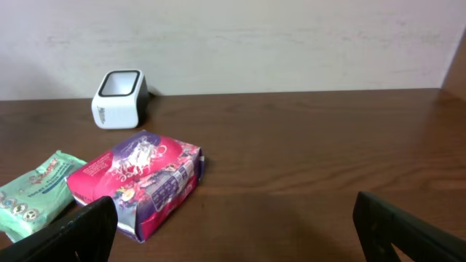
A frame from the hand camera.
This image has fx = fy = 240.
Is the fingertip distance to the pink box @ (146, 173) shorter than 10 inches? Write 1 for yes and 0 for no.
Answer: 1
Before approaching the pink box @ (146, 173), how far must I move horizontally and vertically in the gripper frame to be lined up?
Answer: 4.0 inches left; 3.6 inches down.
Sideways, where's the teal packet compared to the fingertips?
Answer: 9.0 inches left.
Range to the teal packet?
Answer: 10.8 inches.
